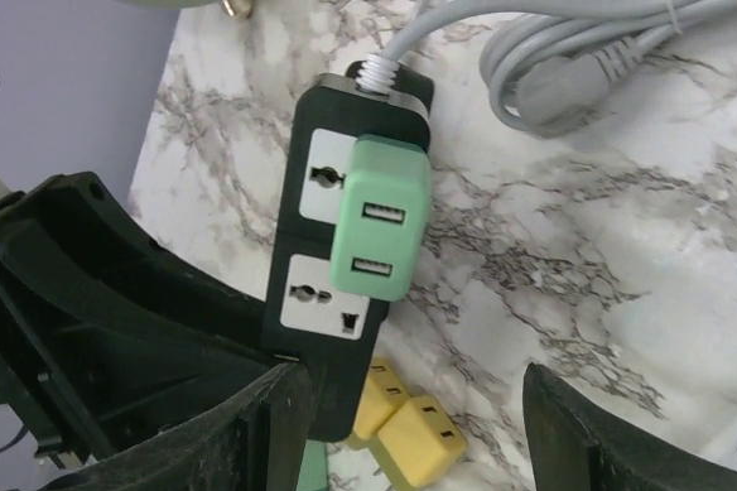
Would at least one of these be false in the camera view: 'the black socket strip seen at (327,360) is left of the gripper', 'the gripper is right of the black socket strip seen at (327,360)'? no
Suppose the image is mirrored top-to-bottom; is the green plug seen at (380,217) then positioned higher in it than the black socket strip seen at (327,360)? no
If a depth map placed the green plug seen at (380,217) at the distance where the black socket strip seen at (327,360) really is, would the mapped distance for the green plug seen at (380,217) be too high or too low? too high
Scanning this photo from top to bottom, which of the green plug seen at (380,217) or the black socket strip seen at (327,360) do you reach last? the black socket strip
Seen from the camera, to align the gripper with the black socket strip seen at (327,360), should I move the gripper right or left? left
